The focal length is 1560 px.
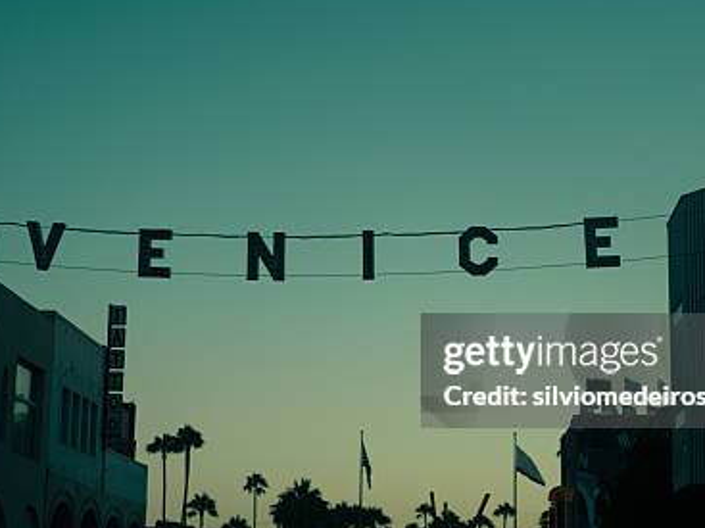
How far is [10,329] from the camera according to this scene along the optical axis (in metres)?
39.5

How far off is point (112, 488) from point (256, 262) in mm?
26664

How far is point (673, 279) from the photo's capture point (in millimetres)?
63441

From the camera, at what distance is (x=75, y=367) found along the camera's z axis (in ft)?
153

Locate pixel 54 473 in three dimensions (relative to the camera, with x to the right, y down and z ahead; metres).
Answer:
(-8.41, 5.91, 43.90)

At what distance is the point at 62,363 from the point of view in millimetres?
44890

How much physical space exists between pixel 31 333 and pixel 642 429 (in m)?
39.3

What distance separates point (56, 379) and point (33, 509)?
4.03 metres

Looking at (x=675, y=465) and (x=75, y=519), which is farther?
(x=675, y=465)

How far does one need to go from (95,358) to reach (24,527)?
9.05 m

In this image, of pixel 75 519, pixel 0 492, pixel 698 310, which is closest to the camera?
pixel 0 492

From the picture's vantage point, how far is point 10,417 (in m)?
39.4

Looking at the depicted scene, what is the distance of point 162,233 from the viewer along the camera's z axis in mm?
26970

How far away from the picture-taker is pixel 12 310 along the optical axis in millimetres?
39699

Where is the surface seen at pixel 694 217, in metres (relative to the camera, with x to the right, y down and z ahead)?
(12.85, -1.74, 58.90)

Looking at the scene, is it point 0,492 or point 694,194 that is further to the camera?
point 694,194

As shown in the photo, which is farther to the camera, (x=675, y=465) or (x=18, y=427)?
(x=675, y=465)

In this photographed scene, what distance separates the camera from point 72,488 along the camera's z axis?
4589 cm

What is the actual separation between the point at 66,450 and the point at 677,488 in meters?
24.1

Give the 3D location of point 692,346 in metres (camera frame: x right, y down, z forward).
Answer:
(12.12, 2.94, 55.95)

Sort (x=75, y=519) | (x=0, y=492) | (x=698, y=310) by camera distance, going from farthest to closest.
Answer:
(x=698, y=310), (x=75, y=519), (x=0, y=492)

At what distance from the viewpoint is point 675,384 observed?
60.0m

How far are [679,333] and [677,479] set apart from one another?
18.0ft
